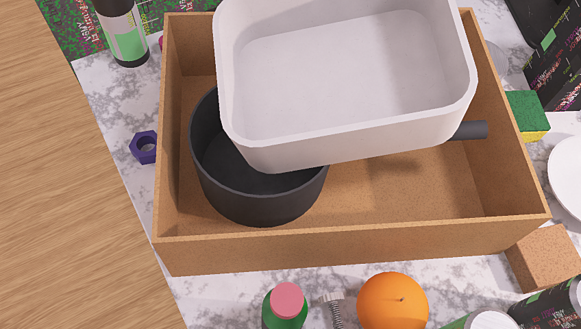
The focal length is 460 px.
From the camera's viewpoint, the closer of the bottle @ (284,308) and the box @ (544,258) is the bottle.
The depth of the nut @ (140,142) is 611 millimetres.
In this image, the depth of the spot at pixel (334,156) is roughly 488 millimetres.
Taking depth into account, the spot at pixel (538,120) and the bottle @ (284,308) are 454 millimetres apart.
